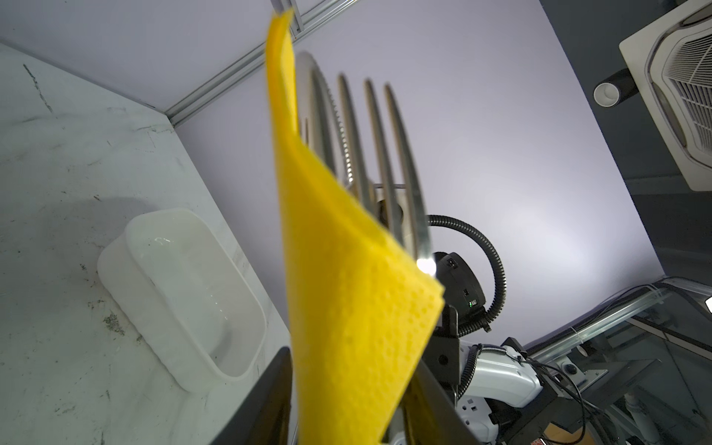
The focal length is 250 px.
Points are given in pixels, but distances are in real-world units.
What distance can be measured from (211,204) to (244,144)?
17.8cm

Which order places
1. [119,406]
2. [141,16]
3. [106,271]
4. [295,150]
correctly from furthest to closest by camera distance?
1. [141,16]
2. [106,271]
3. [119,406]
4. [295,150]

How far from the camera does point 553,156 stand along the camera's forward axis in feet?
2.114

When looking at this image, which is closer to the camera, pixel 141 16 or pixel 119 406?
pixel 119 406

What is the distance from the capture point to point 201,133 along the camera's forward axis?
68.5 cm

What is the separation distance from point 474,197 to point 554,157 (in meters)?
0.219

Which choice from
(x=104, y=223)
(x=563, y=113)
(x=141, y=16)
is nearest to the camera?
(x=104, y=223)

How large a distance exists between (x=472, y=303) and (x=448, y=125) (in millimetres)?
535

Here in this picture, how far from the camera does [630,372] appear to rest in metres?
0.533

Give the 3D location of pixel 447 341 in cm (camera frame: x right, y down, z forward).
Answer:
(6.7, 7.8, 17.1)

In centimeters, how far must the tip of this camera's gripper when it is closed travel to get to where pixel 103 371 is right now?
32.0

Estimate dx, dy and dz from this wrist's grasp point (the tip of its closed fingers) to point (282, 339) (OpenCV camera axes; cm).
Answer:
(-15.8, 21.8, 50.5)

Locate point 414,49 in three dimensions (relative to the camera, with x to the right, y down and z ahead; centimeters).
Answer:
(16.5, -40.3, 63.7)

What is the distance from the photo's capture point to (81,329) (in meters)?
0.261

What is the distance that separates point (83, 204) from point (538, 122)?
911 mm

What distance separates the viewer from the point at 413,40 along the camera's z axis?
635 millimetres

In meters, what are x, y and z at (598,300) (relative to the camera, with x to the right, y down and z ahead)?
(0.675, 0.206, 0.677)

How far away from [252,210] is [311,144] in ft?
2.241

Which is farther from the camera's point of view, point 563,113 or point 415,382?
point 563,113

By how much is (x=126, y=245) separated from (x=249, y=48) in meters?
0.555

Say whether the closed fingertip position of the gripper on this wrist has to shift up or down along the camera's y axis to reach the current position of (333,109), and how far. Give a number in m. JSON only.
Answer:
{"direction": "up", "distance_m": 0.087}

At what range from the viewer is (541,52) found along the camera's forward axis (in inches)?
24.48

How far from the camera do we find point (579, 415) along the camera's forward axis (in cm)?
34.1

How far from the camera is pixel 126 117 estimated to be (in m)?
0.482

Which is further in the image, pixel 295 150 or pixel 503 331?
pixel 503 331

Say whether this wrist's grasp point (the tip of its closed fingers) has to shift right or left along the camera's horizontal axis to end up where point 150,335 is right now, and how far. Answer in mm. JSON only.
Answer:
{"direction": "left", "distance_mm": 242}

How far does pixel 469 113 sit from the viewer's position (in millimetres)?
646
